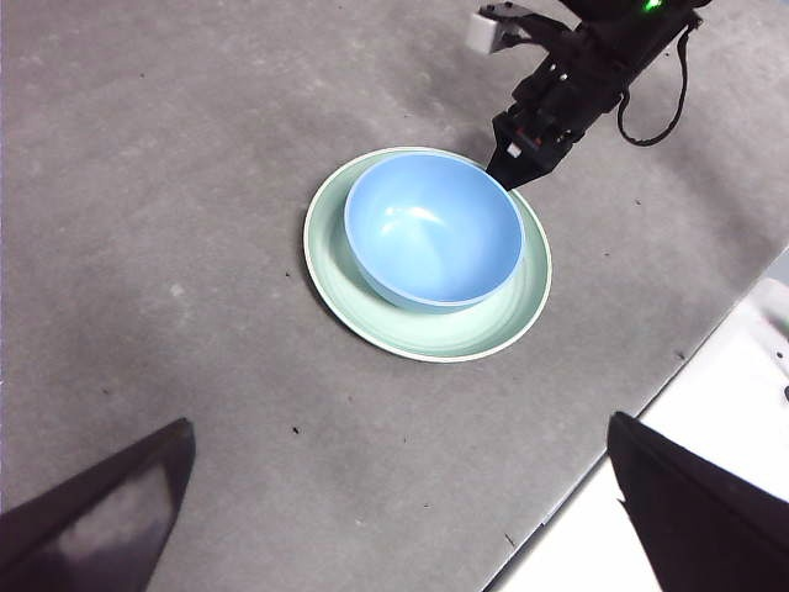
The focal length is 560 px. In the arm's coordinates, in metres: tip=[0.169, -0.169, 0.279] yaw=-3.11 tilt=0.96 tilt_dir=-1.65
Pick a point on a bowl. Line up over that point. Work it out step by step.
Bowl: at (434, 231)
Going straight down, the gripper lands at: (338, 584)
Error right in the image ≈ 0.063 m
Error up in the image ≈ 0.265 m
Image right, in the arm's axes = (cos(yaw), sin(yaw)) = (cos(-3.11), sin(-3.11)) = (-1.000, -0.032)
Image up, in the arm's axes = (-sin(yaw), cos(yaw)) = (0.032, -1.000)
Move = error right · image right + error up · image up = 0.063 · (-1.000, -0.032) + 0.265 · (0.032, -1.000) = (-0.055, -0.267) m
New position = tip + move = (0.169, -0.169) + (-0.055, -0.267) = (0.114, -0.436) m
Distance to move = √((-0.055)² + (-0.267)²) = 0.273 m
Lined up to begin with (within 0.02 m)? 0.273 ≥ 0.02, so no
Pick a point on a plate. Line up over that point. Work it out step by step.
Plate: at (477, 332)
Going straight down, the gripper lands at: (338, 584)
Error right in the image ≈ 0.097 m
Error up in the image ≈ 0.174 m
Image right, in the arm's axes = (cos(yaw), sin(yaw)) = (cos(-3.11), sin(-3.11)) = (-1.000, -0.032)
Image up, in the arm's axes = (-sin(yaw), cos(yaw)) = (0.032, -1.000)
Move = error right · image right + error up · image up = 0.097 · (-1.000, -0.032) + 0.174 · (0.032, -1.000) = (-0.091, -0.177) m
New position = tip + move = (0.169, -0.169) + (-0.091, -0.177) = (0.078, -0.346) m
Distance to move = √((-0.091)² + (-0.177)²) = 0.199 m
Lined up to begin with (within 0.02 m)? 0.199 ≥ 0.02, so no
